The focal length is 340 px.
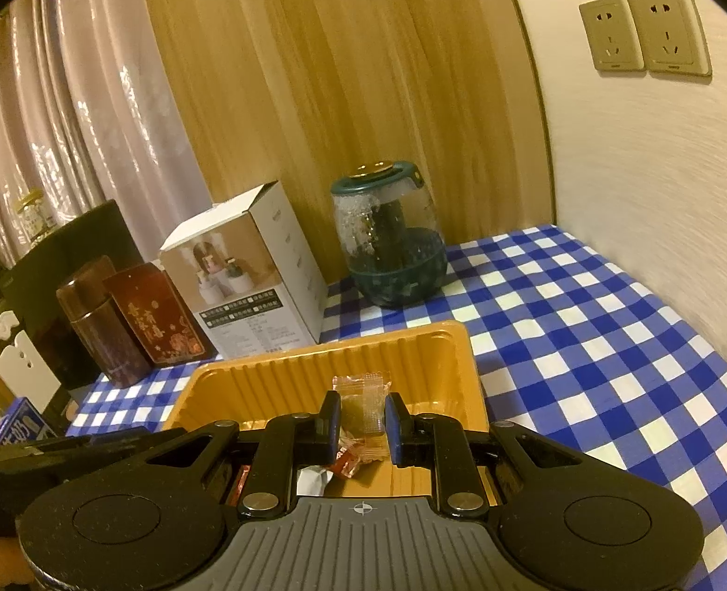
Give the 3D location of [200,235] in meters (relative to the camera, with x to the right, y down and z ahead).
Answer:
(-0.174, -0.067, 0.343)

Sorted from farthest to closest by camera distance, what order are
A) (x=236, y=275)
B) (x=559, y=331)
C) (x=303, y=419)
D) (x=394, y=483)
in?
1. (x=236, y=275)
2. (x=559, y=331)
3. (x=394, y=483)
4. (x=303, y=419)

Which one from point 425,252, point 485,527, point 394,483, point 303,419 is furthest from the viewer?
point 425,252

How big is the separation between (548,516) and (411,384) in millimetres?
250

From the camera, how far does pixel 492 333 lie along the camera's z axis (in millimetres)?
349

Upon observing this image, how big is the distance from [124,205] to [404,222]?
4.717 feet

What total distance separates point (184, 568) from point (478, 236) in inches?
21.72

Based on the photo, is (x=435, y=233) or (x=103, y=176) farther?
(x=103, y=176)

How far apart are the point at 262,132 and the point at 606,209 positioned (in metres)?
0.473

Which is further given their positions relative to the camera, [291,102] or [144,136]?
[144,136]

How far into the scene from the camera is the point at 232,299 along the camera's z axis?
38.4cm

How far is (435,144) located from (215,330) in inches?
15.23

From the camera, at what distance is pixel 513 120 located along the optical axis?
0.437 meters

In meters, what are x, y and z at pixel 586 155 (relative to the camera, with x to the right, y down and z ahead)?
(0.301, -0.195, 0.375)

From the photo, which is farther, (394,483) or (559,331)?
(559,331)

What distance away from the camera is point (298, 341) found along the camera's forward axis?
414 mm

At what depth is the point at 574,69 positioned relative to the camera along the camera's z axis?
315 mm

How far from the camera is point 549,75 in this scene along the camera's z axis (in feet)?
1.235

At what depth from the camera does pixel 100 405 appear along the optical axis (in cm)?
43.5

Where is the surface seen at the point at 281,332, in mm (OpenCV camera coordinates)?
(-98, 44, 408)

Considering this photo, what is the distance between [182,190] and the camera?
1.255 meters

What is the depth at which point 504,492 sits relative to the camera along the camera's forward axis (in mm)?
65

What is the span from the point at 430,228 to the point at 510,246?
0.175m
